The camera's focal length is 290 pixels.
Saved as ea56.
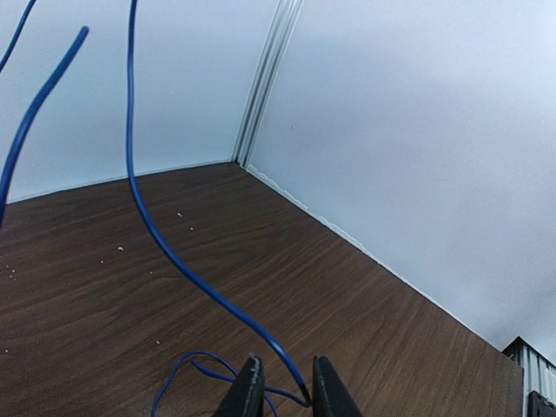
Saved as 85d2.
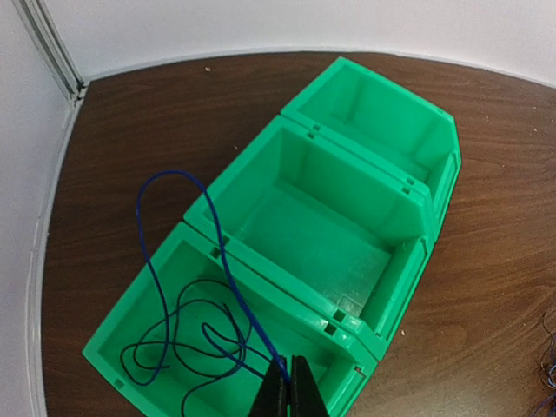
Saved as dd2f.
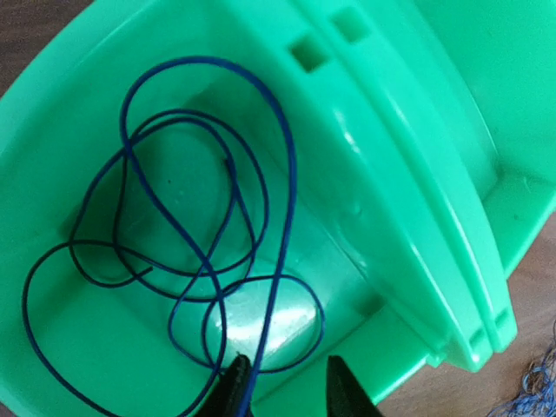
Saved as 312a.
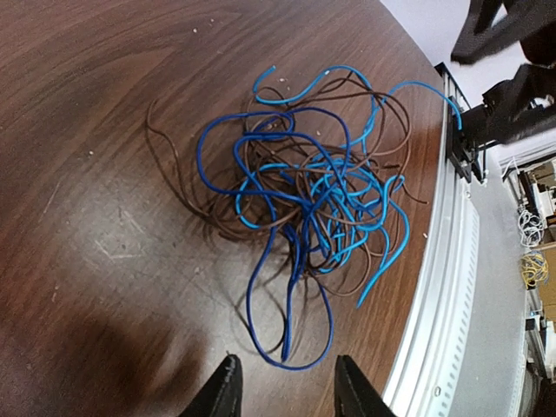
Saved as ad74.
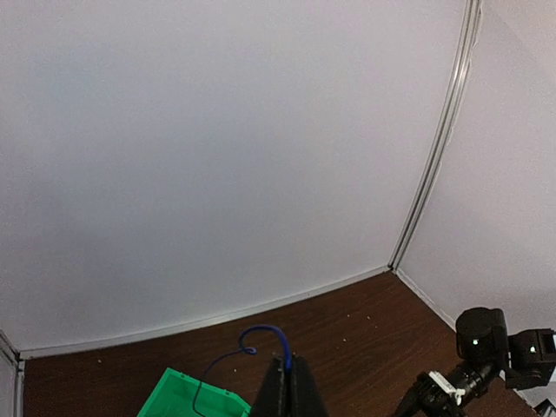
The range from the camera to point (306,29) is 44.1 cm.
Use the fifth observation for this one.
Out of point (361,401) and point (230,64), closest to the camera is point (230,64).
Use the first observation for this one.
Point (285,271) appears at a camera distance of 38.3 cm.
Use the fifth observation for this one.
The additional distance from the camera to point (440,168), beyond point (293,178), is 19.4 cm.
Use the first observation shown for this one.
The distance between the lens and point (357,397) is 24.8 cm.
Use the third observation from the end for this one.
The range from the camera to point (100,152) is 8.6 cm.
